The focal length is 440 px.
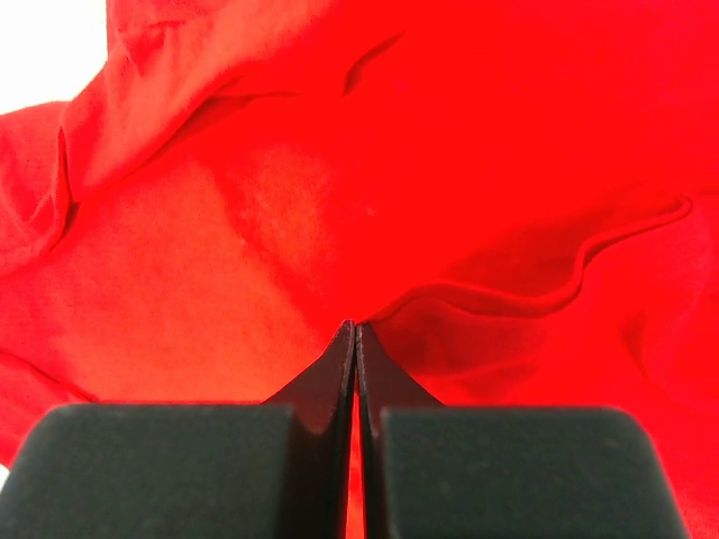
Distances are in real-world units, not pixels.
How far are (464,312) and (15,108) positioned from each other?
0.912ft

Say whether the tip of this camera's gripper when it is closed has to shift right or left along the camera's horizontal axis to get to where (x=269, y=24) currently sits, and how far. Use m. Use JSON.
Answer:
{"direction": "left", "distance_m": 0.027}

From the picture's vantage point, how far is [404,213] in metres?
0.171

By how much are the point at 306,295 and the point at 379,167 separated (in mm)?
68

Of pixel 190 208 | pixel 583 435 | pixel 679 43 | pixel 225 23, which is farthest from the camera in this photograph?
pixel 190 208

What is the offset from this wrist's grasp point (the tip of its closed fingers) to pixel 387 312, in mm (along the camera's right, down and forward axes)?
(13, -3, 36)

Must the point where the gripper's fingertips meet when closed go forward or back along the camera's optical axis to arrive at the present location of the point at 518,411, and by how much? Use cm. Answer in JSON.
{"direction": "back", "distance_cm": 11.5}

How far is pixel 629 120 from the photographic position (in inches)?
5.22

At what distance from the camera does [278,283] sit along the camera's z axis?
0.206m

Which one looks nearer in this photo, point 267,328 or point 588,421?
point 588,421

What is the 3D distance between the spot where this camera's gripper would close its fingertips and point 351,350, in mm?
35

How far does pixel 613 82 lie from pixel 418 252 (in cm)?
8.3

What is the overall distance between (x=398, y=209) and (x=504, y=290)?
0.050 metres

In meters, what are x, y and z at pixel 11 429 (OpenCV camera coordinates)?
(-0.286, 0.127, 0.358)

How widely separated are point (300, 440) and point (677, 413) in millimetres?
160

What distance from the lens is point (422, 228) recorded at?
16.9cm

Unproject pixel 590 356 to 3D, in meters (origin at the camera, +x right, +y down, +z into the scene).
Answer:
(0.081, 0.029, 0.155)

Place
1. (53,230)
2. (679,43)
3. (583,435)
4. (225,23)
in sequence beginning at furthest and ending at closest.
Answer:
(53,230), (225,23), (679,43), (583,435)

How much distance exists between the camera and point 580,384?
0.160 meters

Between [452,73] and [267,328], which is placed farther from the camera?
[267,328]

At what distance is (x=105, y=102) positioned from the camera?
200 mm

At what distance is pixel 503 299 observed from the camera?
16.3cm

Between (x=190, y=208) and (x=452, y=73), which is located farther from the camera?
(x=190, y=208)

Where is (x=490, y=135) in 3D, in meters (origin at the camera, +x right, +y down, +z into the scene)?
(0.045, -0.048, 0.150)

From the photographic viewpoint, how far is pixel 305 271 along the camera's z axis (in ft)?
0.652

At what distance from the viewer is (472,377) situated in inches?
6.92

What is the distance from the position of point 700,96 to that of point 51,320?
359 mm
